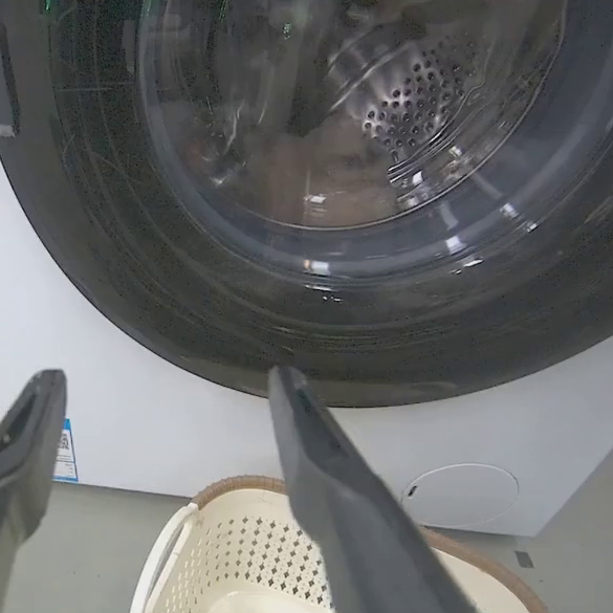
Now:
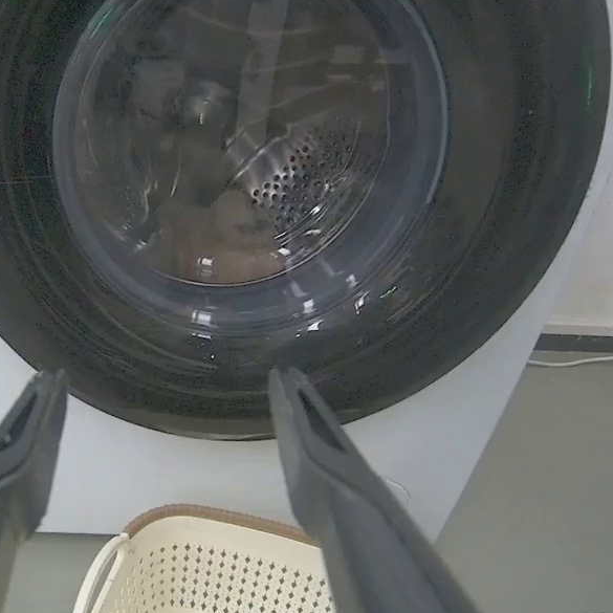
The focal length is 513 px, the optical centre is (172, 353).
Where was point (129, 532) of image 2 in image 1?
[199, 503]
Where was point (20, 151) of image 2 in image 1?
[96, 48]
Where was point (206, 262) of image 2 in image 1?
[313, 199]
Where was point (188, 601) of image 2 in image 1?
[254, 576]
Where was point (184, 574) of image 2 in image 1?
[253, 548]
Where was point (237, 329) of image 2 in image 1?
[335, 281]
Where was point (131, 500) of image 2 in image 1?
[197, 462]
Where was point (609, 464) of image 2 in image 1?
out of view
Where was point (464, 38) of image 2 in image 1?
out of view
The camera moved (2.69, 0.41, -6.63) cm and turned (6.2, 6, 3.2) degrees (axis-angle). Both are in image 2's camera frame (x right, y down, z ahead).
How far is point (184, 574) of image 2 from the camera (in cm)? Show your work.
Same point in image 1: (253, 548)
Lens distortion: small
Without the rotation = (253, 548) rotated by (-6.2, -6, -3.2) degrees = (214, 608)
Disparity in y = 608 − 574 = 34 px
Pixels from centre = 608 − 353 = 255 px
Depth = (focal length × move down − pixels from centre × move ahead) / disparity = (513 × 0.41 − 255 × (-6.63)) / 34 = (210.33 − (-1690.65)) / 34 = 1900.98 / 34 = 55.9 cm
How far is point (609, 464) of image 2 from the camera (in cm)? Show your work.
Same point in image 1: out of view, so can't triangulate
Depth by eye ≈ 82.8 cm
